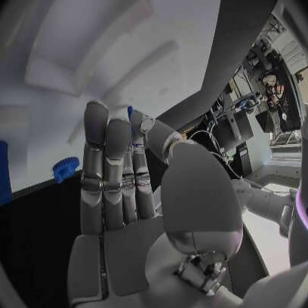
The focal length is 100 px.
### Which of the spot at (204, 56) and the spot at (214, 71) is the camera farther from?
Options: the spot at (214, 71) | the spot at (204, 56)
the spot at (214, 71)

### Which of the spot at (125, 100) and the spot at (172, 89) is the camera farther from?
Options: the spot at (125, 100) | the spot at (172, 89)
the spot at (172, 89)

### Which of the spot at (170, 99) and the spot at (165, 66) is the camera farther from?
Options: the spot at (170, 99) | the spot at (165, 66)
the spot at (170, 99)

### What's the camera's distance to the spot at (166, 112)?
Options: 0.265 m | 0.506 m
0.265 m

